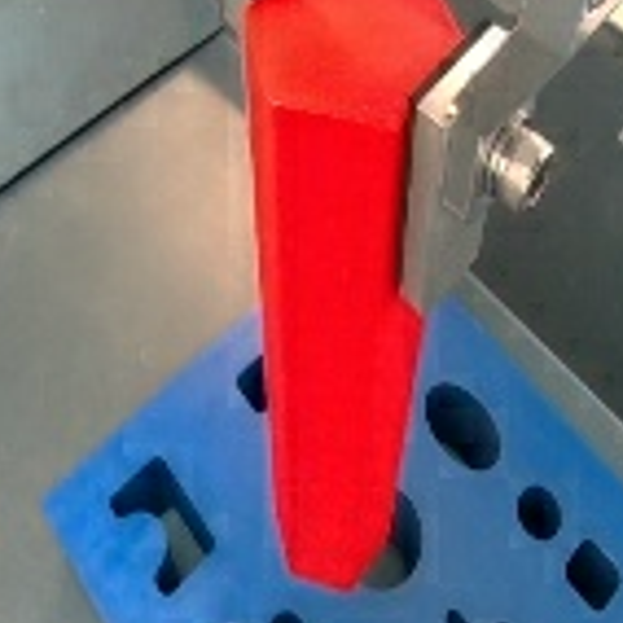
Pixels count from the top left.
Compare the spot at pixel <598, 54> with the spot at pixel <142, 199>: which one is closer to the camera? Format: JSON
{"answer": "spot at pixel <598, 54>"}
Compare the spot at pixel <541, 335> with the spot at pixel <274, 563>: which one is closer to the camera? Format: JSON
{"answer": "spot at pixel <274, 563>"}
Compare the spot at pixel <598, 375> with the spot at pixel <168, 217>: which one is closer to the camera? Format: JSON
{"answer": "spot at pixel <598, 375>"}
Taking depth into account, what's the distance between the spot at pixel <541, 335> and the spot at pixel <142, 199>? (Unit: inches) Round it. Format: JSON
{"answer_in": 11}
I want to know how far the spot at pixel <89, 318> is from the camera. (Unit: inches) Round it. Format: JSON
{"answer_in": 18}
